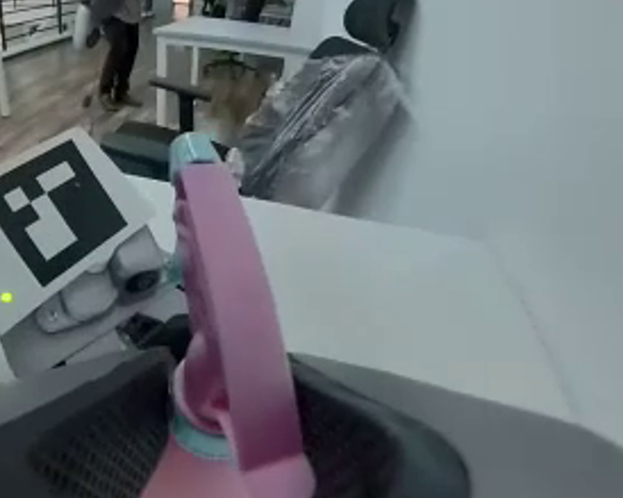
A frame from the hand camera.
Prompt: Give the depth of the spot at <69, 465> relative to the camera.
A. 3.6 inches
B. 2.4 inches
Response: B

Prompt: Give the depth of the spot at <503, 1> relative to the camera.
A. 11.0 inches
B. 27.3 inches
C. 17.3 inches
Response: C

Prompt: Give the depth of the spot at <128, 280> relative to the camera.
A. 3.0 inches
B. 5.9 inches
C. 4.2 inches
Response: B

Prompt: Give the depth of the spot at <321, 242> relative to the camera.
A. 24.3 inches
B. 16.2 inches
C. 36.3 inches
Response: B

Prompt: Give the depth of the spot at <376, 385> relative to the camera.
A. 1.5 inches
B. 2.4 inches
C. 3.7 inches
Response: C

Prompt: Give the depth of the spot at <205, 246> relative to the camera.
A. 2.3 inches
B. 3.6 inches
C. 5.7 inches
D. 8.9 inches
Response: B

